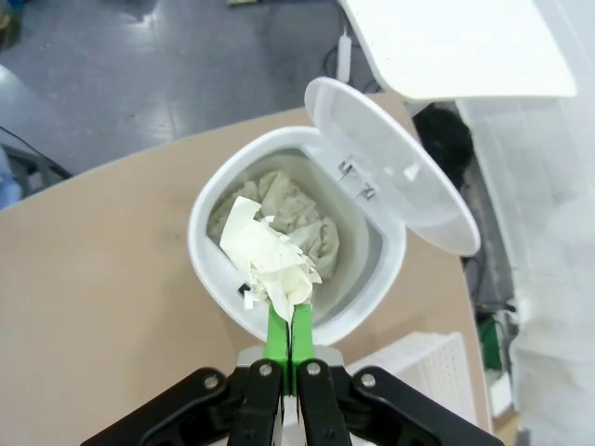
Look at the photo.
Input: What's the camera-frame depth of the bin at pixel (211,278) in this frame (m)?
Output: Depth: 0.192 m.
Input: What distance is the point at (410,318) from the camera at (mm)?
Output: Around 367 mm.
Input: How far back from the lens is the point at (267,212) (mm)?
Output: Maybe 257 mm.
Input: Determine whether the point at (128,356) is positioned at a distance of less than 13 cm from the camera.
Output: no
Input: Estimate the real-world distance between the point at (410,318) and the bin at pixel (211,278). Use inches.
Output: Just about 10.3 in.
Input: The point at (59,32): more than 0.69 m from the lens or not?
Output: yes
